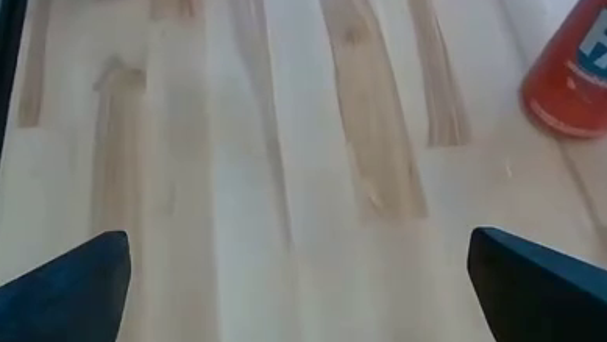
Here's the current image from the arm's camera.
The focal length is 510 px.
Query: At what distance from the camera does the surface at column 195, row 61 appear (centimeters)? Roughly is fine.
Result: The camera sees the surface at column 195, row 61 at a depth of 37cm.
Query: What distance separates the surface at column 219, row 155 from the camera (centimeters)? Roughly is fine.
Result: Seen from the camera, the surface at column 219, row 155 lies at a depth of 33cm.
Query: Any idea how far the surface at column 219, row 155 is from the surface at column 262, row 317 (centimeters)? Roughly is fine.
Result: The distance of the surface at column 219, row 155 from the surface at column 262, row 317 is about 11cm.
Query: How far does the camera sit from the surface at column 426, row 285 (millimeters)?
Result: The surface at column 426, row 285 appears at a camera distance of 303mm.
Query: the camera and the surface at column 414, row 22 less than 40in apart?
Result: Yes.
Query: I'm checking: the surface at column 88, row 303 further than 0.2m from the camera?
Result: No.
